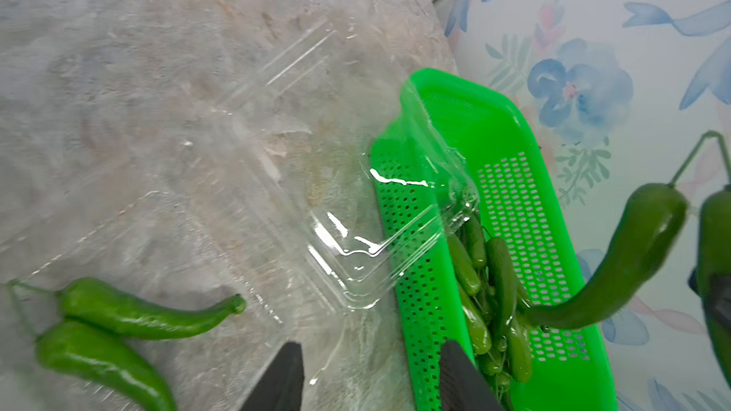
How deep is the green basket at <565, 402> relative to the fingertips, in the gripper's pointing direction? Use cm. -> About 17.6cm, forward only.
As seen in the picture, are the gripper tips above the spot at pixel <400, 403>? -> Yep.
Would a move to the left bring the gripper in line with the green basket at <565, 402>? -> Nope.
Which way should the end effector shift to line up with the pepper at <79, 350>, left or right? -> It's left for the pepper at <79, 350>.
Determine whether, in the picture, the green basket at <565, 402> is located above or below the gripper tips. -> The green basket at <565, 402> appears below the gripper tips in the picture.
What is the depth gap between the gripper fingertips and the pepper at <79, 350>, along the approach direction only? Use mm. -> About 51mm.
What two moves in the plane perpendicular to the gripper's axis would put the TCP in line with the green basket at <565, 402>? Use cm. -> Move the gripper 22.2cm to the right and 33.0cm down.
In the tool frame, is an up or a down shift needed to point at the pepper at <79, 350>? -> In the gripper's own frame, the vertical direction toward the pepper at <79, 350> is down.
